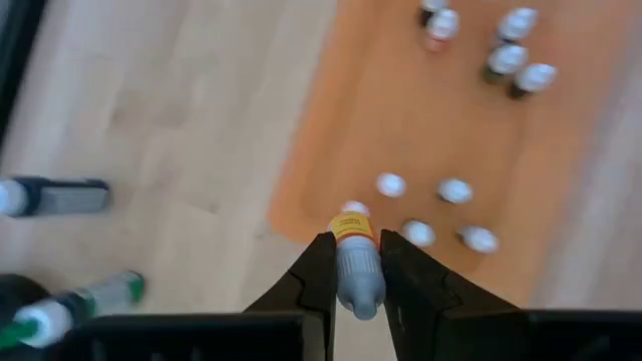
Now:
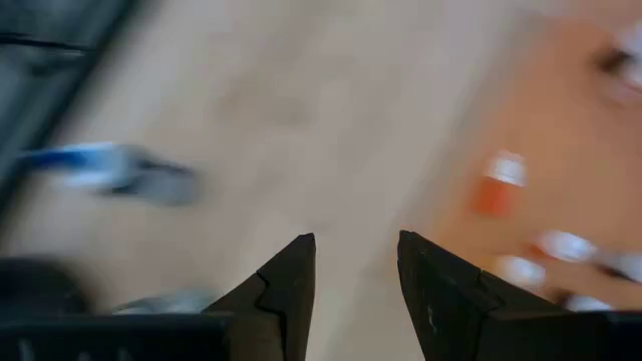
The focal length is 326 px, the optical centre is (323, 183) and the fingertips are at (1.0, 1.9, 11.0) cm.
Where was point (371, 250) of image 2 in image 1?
[256, 215]
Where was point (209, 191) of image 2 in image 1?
[123, 196]
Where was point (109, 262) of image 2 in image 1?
[57, 264]
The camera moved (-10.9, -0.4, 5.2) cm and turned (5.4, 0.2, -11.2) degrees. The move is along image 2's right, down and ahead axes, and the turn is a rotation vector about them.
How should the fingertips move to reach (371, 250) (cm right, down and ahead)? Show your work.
Same point in image 1: (256, 215)
Lens distortion: small
Corrected for the turn = (256, 215) rotated by (-5.4, -0.2, 11.2) degrees = (246, 232)
Disparity in x = 246 - 371 = -125 px
Pixels from centre = 246 - 323 = -77 px
Depth = (focal length * move right - pixels from centre * move ahead) / disparity = (326 * (-10.9) - (-77) * 5.2) / (-125) = (-3553.4 - (-400.4)) / (-125) = -3153 / (-125) = 25.2 cm
Right of the camera = (x - centre x) * depth / focal length = (371 - 323) * 25.2 / 326 = 3.7 cm
Down from the camera = (y - centre y) * depth / focal length = (250 - 183) * 25.2 / 326 = 5.2 cm
From the fingertips = (right, down, depth) - fingertips = (3.7, 5.2, 25.2) - (1.0, 1.9, 11.0) = (2.7, 3.3, 14.2) cm
Between the fingers? no
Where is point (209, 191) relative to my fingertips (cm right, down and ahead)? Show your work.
Same point in image 1: (123, 196)
Lens distortion: small
Corrected for the turn = (123, 196) rotated by (-5.4, -0.2, 11.2) degrees = (119, 187)
Disparity in x = 119 - 209 = -90 px
Pixels from centre = 119 - 323 = -204 px
Depth = (focal length * move right - pixels from centre * move ahead) / disparity = (326 * (-10.9) - (-204) * 5.2) / (-90) = (-3553.4 - (-1060.8)) / (-90) = -2492.6 / (-90) = 27.7 cm
Right of the camera = (x - centre x) * depth / focal length = (209 - 323) * 27.7 / 326 = -9.7 cm
Down from the camera = (y - centre y) * depth / focal length = (191 - 183) * 27.7 / 326 = 0.7 cm
From the fingertips = (right, down, depth) - fingertips = (-9.7, 0.7, 27.7) - (1.0, 1.9, 11.0) = (-10.7, -1.2, 16.7) cm
Between the fingers? no
